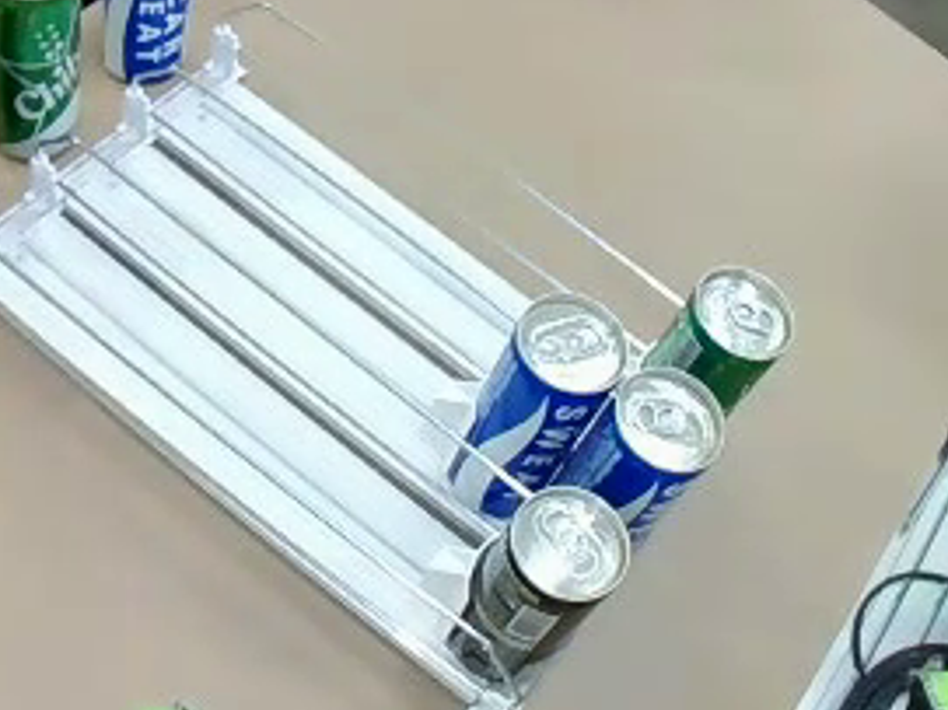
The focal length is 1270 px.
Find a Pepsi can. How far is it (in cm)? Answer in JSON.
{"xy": [557, 365], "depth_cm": 54.3}
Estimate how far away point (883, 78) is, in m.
0.94
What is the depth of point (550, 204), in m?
0.78
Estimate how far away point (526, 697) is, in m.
0.61
